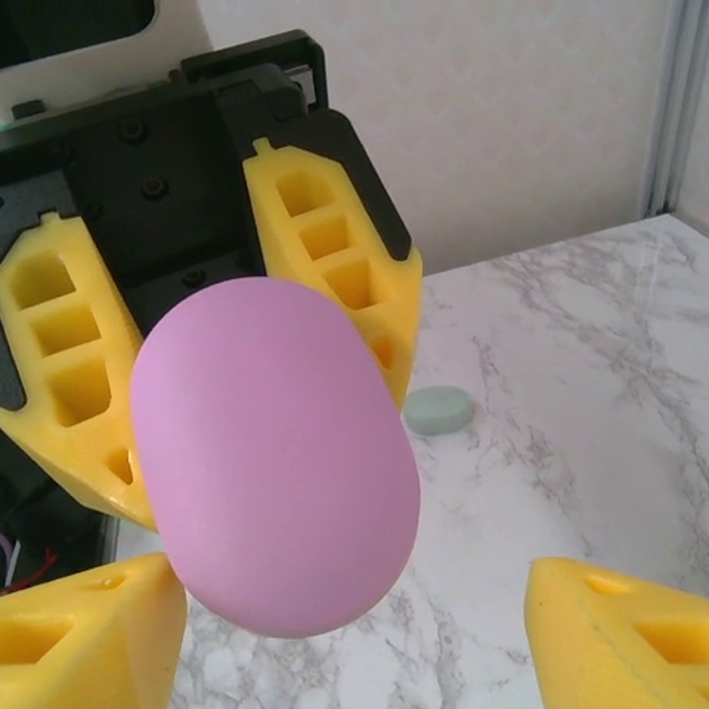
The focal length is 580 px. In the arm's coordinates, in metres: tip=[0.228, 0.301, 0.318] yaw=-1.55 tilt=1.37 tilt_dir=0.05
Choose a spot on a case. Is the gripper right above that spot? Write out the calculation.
Case: at (272, 460)
Where the gripper would land: (361, 573)
Offset right in the picture ~ -0.010 m
Offset up in the picture ~ 0.004 m
Picture right, in the arm's axes = (cos(yaw), sin(yaw)) = (cos(-1.55), sin(-1.55)) = (0.021, -1.000)
Picture up, in the arm's axes = (-sin(yaw), cos(yaw)) = (1.000, 0.021)
Move = offset right * picture right + offset up * picture up = -0.010 * (0.021, -1.000) + 0.004 * (1.000, 0.021) = (0.004, 0.010) m
Goal = tip + move = (0.228, 0.301) + (0.004, 0.010) = (0.232, 0.311) m
Length of the move = sqrt(0.004**2 + 0.010**2) = 0.011 m
Lined up (within 0.02 m)? 0.011 < 0.02, so yes
